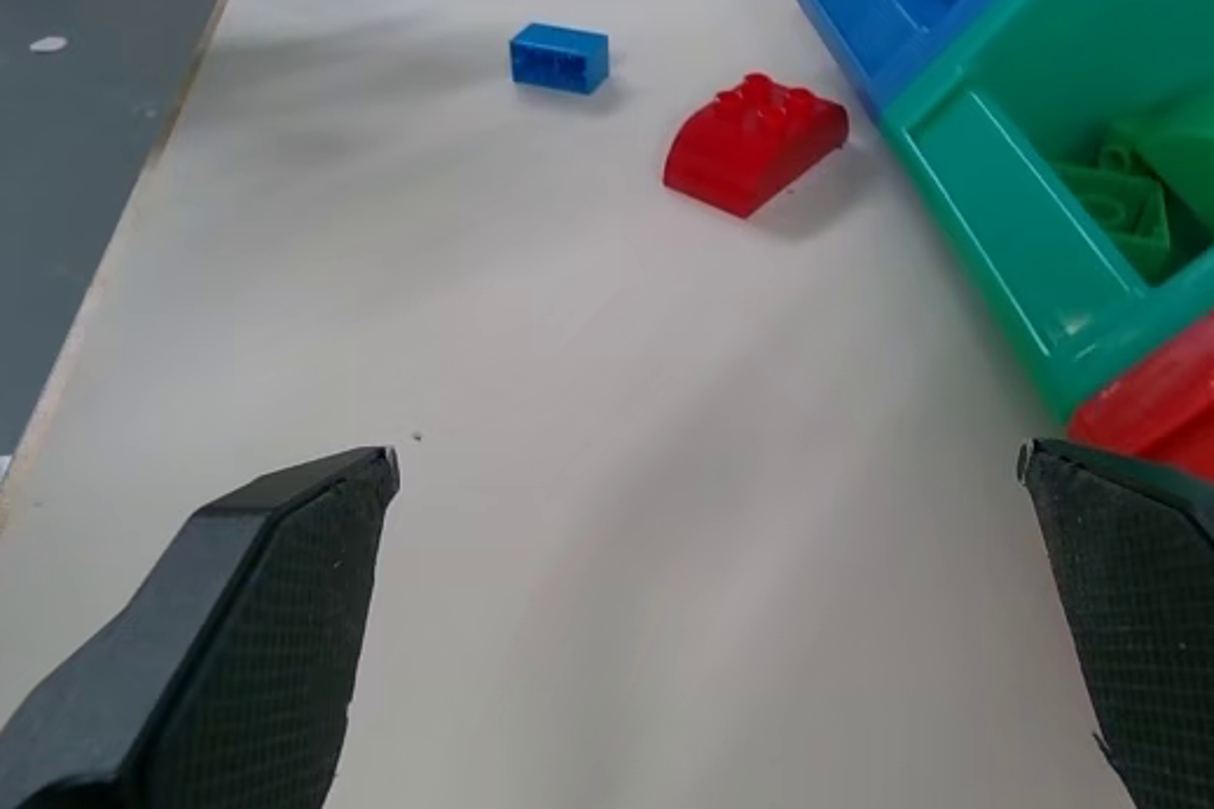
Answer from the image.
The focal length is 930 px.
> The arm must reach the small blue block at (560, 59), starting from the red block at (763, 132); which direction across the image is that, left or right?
left
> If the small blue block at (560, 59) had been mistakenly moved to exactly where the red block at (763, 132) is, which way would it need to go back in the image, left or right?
left
